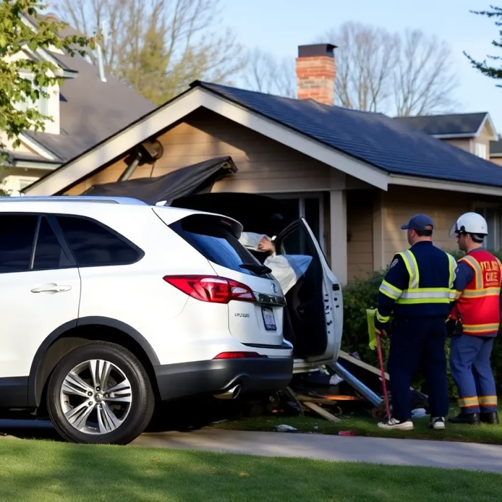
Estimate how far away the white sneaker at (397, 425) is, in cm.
886.7
